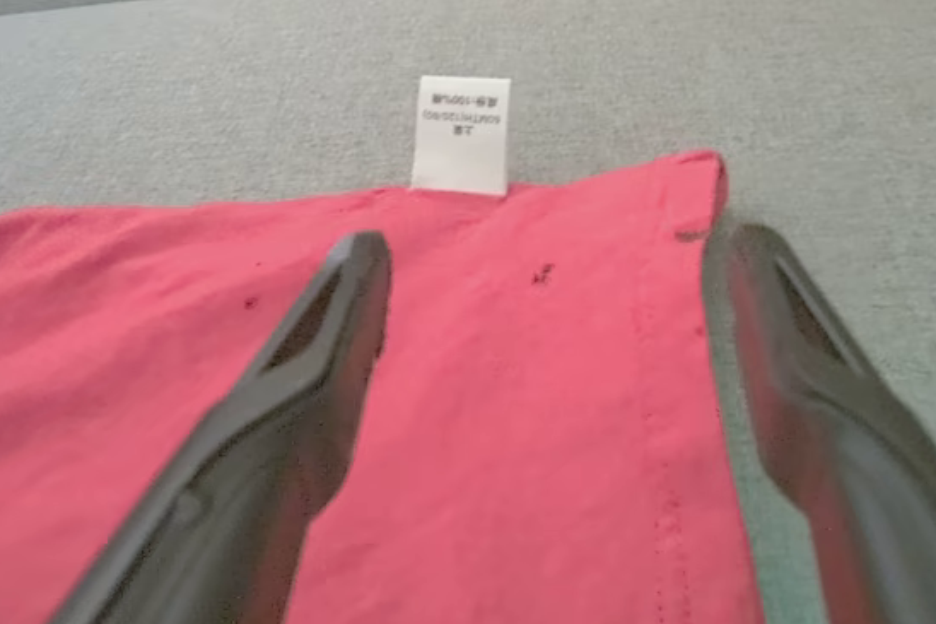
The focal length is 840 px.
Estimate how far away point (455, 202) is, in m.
0.229
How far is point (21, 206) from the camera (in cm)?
25.5
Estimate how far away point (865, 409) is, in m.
0.079
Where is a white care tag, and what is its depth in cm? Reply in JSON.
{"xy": [456, 100], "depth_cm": 22.9}
